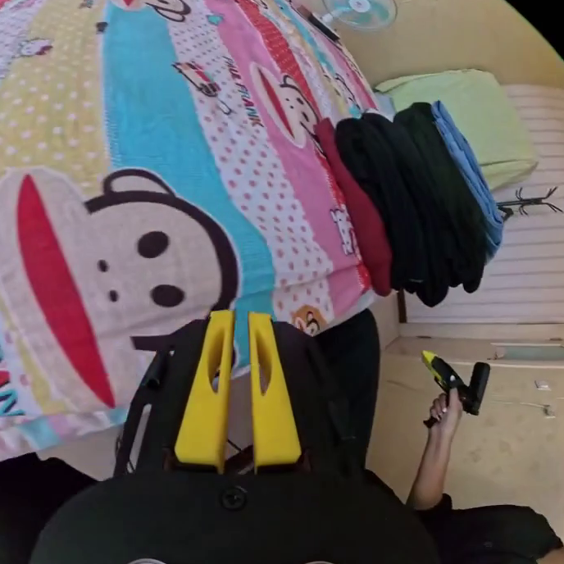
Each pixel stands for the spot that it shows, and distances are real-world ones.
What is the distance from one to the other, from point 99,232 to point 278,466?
0.176m

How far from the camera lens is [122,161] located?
0.150 meters

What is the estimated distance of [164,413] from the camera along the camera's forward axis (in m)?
0.060

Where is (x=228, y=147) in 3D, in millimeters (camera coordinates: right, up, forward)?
(-55, 154, 237)

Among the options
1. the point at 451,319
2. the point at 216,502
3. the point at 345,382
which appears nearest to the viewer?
the point at 216,502

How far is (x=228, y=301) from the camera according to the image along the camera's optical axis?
0.652 feet

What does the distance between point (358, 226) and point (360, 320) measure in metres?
0.184

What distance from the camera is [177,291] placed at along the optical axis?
16.7cm

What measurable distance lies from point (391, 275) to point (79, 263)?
473 millimetres

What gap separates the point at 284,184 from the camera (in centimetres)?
29.2

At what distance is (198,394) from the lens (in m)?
0.068

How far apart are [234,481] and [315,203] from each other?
0.339 meters

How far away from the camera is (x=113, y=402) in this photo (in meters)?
0.128

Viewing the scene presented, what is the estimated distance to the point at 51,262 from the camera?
0.103m

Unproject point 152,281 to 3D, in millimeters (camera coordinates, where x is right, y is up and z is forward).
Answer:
(-95, 3, 154)

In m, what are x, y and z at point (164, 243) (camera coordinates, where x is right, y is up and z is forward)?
(-0.091, 0.033, 0.166)

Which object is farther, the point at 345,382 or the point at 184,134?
the point at 345,382

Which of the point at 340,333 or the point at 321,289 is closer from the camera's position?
the point at 321,289

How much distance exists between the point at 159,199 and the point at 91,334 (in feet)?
0.389

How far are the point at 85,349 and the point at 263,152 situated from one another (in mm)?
288

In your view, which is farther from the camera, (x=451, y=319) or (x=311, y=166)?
(x=451, y=319)

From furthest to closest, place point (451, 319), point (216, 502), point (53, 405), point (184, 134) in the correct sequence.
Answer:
point (451, 319)
point (184, 134)
point (53, 405)
point (216, 502)

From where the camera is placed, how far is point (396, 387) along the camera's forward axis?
3.672ft
